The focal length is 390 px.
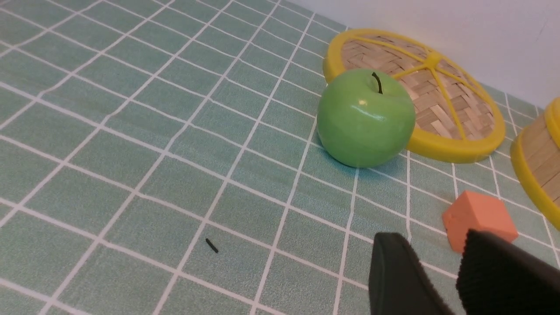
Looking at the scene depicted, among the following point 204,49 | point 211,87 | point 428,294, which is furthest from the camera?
point 204,49

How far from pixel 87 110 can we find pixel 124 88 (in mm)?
39

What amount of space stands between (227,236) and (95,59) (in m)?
0.197

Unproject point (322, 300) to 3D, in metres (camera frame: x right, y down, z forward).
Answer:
(0.024, 0.086, 0.247)

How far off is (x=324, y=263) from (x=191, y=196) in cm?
10.1

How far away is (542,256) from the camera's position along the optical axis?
0.350 metres

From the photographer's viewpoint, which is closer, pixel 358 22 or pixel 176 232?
pixel 176 232

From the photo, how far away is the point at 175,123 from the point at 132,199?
81mm

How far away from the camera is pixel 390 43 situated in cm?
48.1

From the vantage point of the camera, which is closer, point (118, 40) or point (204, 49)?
point (118, 40)

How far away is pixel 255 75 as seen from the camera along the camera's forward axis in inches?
15.58

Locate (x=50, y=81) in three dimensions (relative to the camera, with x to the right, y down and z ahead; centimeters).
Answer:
(-17.4, -6.1, 29.8)

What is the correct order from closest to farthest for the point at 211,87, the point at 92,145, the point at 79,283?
the point at 79,283 < the point at 92,145 < the point at 211,87

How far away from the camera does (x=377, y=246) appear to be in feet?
0.349

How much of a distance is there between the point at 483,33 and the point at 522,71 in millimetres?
83

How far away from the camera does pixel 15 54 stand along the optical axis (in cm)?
30.6

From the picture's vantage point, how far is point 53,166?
0.818 ft

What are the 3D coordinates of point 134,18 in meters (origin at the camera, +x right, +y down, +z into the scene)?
(-0.147, -0.143, 0.393)

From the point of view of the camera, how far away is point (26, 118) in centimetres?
26.8

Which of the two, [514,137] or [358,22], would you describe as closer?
[514,137]

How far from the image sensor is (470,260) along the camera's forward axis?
0.113m

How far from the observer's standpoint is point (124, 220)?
0.240 metres

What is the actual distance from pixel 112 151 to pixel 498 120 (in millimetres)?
416
